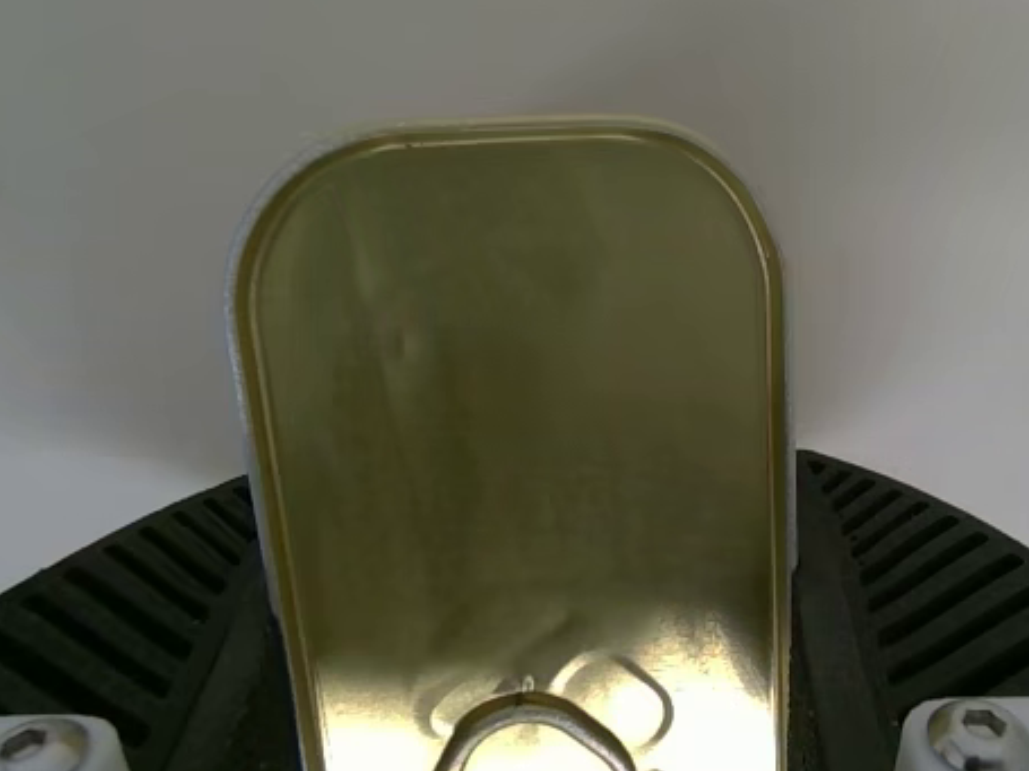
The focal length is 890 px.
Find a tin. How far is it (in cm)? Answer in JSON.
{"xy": [512, 378], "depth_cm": 8.7}
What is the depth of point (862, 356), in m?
0.146
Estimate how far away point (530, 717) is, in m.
0.091
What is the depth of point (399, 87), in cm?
12.8
